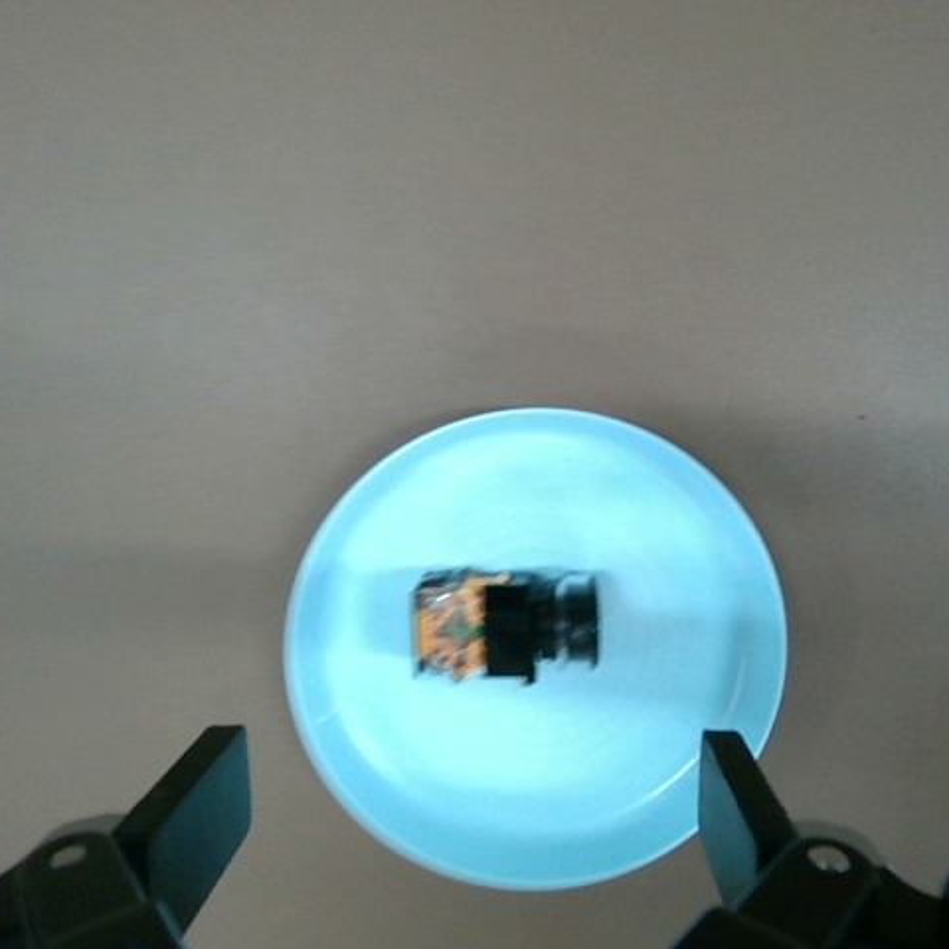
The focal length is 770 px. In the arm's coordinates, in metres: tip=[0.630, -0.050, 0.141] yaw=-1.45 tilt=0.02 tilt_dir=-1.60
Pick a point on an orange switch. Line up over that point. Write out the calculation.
Orange switch: pixel (501, 621)
Going straight down, the gripper lands at: (487, 630)
Offset right in the image ≈ 0.005 m
Offset up in the image ≈ 0.003 m
Image right, in the arm's axes = (cos(yaw), sin(yaw)) = (cos(-1.45), sin(-1.45)) = (0.121, -0.993)
Image up, in the arm's axes = (-sin(yaw), cos(yaw)) = (0.993, 0.121)
Move = offset right × image right + offset up × image up = 0.005 × (0.121, -0.993) + 0.003 × (0.993, 0.121) = (0.004, -0.005) m
Target = tip + move = (0.630, -0.050) + (0.004, -0.005) = (0.634, -0.055) m
Distance to move = √(0.004² + (-0.005)²) = 0.006 m
Already lined up (within 0.02 m)? 0.006 < 0.02, so yes
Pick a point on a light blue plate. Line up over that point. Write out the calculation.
Light blue plate: pixel (368, 518)
Going straight down, the gripper lands at: (487, 630)
Offset right in the image ≈ -0.044 m
Offset up in the image ≈ 0.039 m
Image right, in the arm's axes = (cos(yaw), sin(yaw)) = (cos(-1.45), sin(-1.45)) = (0.121, -0.993)
Image up, in the arm's axes = (-sin(yaw), cos(yaw)) = (0.993, 0.121)
Move = offset right × image right + offset up × image up = -0.044 × (0.121, -0.993) + 0.039 × (0.993, 0.121) = (0.033, 0.048) m
Target = tip + move = (0.630, -0.050) + (0.033, 0.048) = (0.663, -0.002) m
Distance to move = √(0.033² + 0.048²) = 0.058 m
Already lined up (within 0.02 m)? 0.058 ≥ 0.02, so no
